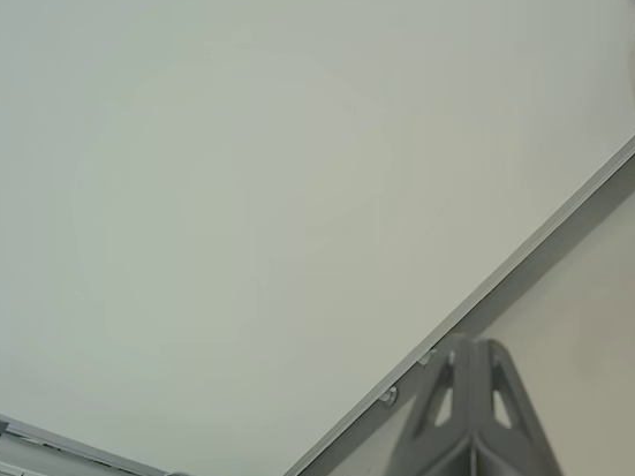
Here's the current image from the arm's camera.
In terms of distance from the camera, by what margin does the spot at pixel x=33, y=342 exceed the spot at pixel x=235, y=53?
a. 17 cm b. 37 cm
a
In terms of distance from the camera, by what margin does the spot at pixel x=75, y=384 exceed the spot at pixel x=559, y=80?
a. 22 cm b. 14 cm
a
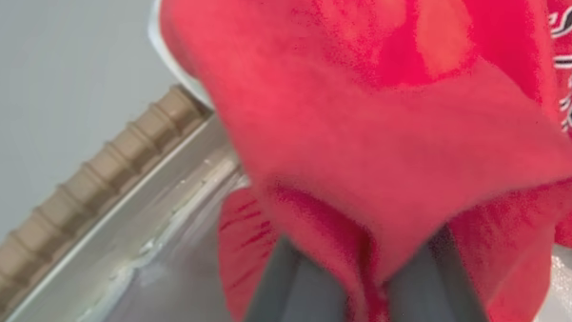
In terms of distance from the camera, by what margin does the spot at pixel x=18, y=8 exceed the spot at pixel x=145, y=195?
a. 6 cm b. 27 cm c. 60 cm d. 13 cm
d
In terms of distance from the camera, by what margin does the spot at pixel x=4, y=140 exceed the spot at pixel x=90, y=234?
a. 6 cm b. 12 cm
b
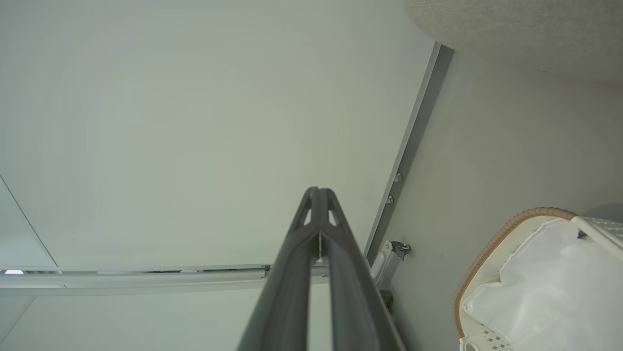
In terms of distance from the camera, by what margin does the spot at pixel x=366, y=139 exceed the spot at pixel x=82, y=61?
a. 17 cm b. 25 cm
b
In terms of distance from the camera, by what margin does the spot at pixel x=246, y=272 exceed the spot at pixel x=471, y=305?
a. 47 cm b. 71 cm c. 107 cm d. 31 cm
a
